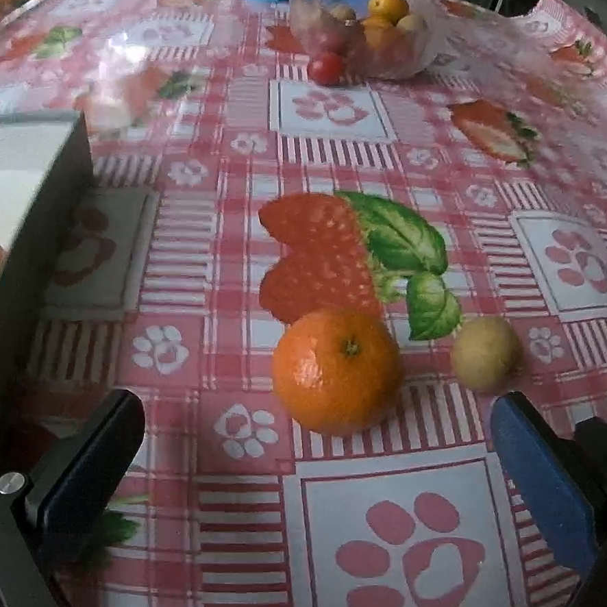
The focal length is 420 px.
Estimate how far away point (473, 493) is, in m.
0.122
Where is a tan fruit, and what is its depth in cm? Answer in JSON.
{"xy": [485, 347], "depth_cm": 13.4}
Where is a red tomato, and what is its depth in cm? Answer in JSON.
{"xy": [325, 68], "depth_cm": 26.1}
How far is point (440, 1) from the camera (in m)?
0.526
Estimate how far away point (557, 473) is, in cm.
6.9
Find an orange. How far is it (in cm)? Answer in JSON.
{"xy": [337, 368], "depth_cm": 11.1}
